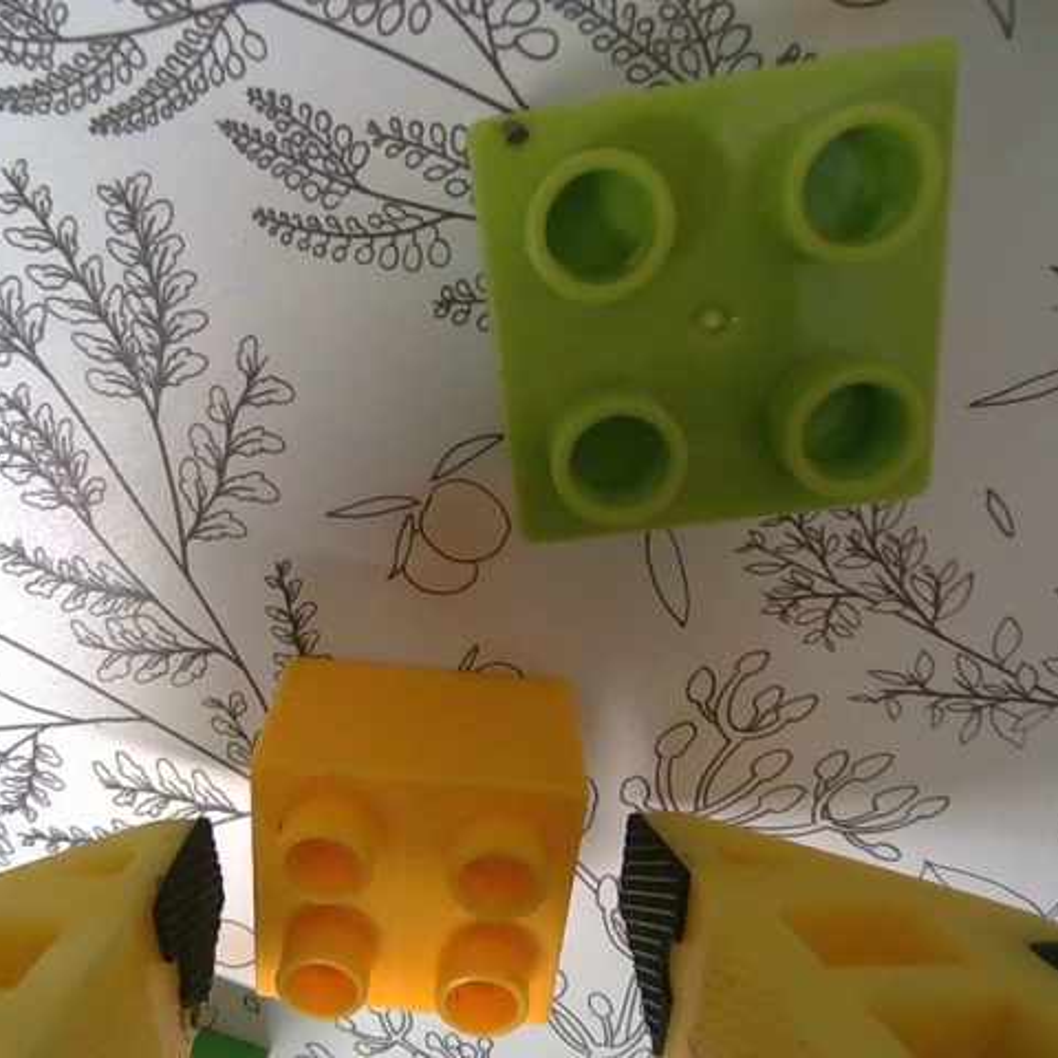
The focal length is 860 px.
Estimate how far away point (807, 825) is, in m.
0.10
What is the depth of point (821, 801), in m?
0.10
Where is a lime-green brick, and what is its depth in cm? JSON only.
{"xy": [717, 252], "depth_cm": 5.8}
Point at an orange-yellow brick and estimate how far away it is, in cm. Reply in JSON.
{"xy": [417, 792], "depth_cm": 8.0}
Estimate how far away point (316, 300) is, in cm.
8.2
